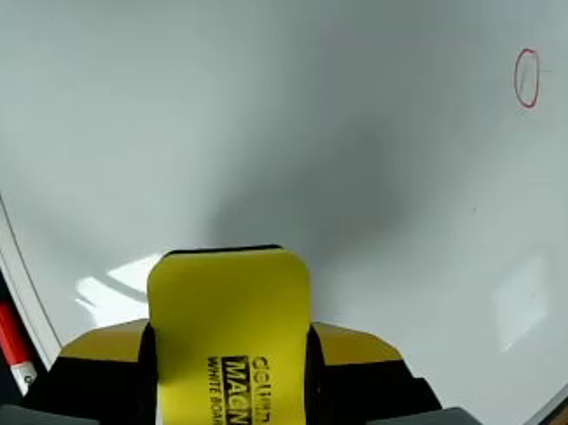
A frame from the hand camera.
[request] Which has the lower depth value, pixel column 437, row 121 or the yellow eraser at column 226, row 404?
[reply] The yellow eraser at column 226, row 404.
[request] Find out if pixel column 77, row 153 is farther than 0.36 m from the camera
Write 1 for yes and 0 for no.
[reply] 0
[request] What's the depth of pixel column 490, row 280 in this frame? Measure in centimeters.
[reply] 20.5 cm.
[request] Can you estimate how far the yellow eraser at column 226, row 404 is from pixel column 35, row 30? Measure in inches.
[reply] 8.4 in.
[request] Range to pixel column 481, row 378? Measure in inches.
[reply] 8.2 in.
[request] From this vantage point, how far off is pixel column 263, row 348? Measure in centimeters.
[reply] 9.8 cm.
